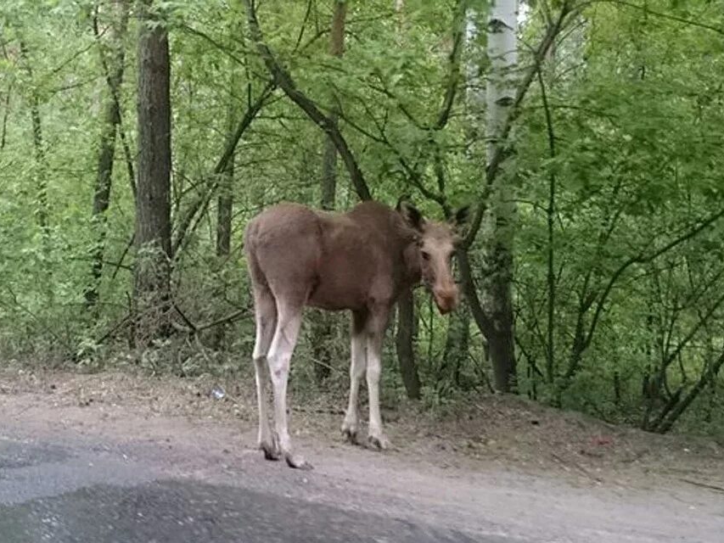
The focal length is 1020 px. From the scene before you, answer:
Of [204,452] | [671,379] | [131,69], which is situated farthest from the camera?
[131,69]

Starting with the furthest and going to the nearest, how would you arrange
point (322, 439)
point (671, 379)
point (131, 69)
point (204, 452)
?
1. point (131, 69)
2. point (671, 379)
3. point (322, 439)
4. point (204, 452)

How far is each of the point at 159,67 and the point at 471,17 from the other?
535 cm

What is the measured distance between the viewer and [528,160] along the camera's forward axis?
34.7ft

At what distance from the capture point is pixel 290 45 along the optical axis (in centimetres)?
1178

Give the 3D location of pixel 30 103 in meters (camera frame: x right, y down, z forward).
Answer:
(-5.86, -2.96, 18.01)

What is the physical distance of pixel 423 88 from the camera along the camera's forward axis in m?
11.2

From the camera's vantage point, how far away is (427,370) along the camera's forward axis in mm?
12774

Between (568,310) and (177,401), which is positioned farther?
(568,310)

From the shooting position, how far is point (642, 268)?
12.9m

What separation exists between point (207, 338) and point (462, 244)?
14.7 ft

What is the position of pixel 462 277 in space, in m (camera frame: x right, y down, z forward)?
(1.14, 0.07, 11.56)

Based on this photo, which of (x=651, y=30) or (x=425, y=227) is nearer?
(x=425, y=227)

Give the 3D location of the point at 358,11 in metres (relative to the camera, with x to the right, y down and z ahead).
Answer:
(-0.05, -3.54, 13.87)

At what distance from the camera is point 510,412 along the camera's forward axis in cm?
1127

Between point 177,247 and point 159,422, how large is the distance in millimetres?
5442

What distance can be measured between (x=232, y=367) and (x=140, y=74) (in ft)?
15.2

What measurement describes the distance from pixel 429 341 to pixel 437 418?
3.06 metres

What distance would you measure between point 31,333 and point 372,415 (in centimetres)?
674

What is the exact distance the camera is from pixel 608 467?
31.6 feet

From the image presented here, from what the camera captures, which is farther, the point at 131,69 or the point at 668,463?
the point at 131,69

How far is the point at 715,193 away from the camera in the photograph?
10.4 m

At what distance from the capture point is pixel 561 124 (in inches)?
426
